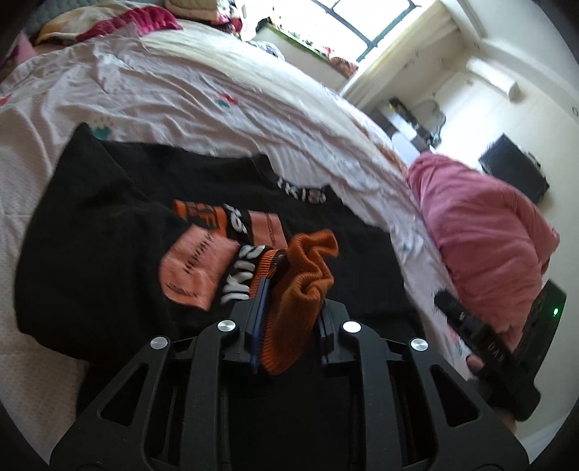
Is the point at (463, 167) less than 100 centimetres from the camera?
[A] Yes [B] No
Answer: [A]
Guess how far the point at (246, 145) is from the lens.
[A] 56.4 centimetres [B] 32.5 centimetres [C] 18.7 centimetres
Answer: [B]
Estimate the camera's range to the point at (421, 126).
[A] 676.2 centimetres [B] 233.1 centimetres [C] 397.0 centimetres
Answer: [B]
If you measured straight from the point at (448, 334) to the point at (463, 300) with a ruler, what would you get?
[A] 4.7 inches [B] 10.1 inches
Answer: [B]
